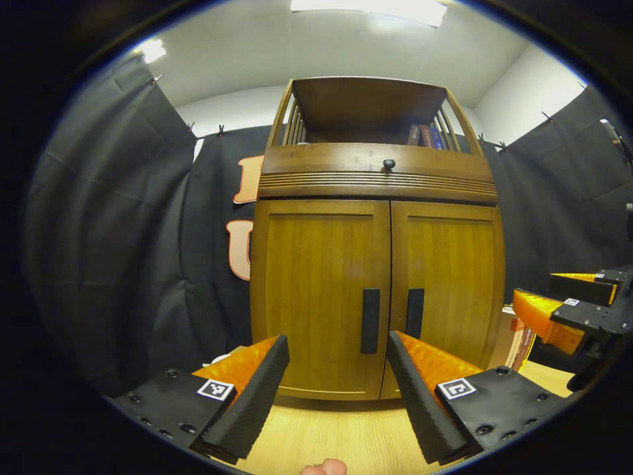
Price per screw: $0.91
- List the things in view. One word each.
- cabinet, drawer, knob, handles, books, curtains, letters, grippers, ceiling, light
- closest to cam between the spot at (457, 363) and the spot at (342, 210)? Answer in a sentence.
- The spot at (457, 363) is closer to the camera.
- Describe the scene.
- A wooden cabinet with two closed doors, a drawer and an open top shelf stands on a light wood surface. Black and orange gripper jaws with printed square markers reach in from the bottom, and another similar gripper is visible at the right. Dark curtains hang around the area under a white ceiling.
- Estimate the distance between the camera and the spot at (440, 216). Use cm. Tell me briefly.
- About 37.2 cm from the camera.
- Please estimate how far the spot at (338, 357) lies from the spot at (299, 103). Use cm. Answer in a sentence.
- My estimate is 97.0 cm.
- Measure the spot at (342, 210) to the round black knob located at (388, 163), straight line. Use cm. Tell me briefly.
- Best guess: 14.8 cm.
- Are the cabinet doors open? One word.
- No
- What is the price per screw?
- $0.91
